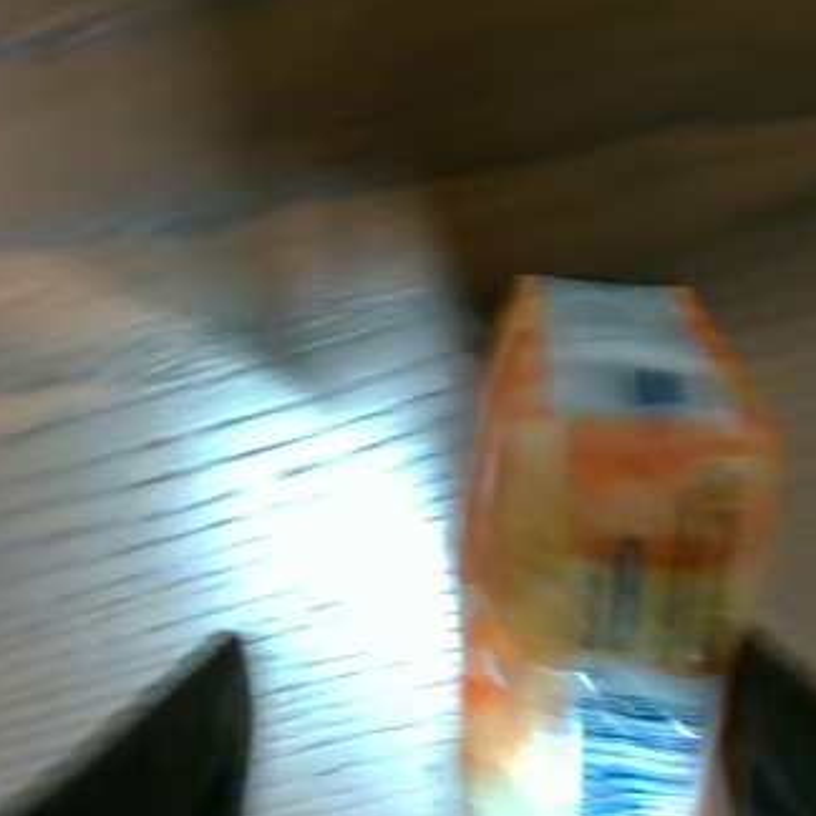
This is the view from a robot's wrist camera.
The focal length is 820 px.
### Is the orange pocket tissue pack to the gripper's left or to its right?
right

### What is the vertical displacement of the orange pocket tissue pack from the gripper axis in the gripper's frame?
32 mm up

